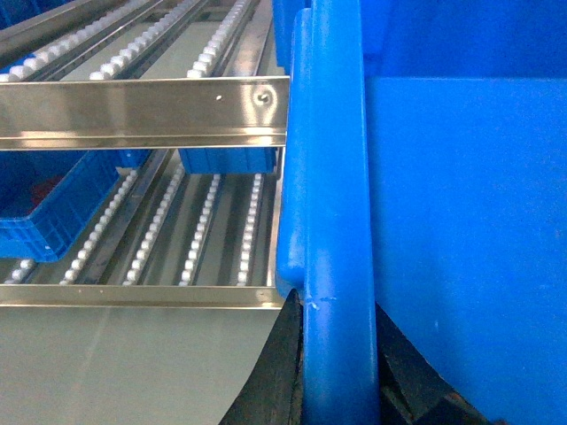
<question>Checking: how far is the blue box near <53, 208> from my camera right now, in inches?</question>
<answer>39.2in or so.</answer>
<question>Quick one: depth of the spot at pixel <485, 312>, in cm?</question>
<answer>It's 22.0cm away.</answer>
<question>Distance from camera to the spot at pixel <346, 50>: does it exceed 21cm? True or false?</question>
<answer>False.</answer>
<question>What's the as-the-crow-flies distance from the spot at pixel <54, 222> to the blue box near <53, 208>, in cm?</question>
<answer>4.0cm or so.</answer>
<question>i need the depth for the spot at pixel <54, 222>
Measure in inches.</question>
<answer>It's roughly 39.4in from the lens.</answer>
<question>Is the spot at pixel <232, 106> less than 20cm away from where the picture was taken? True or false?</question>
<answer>False.</answer>
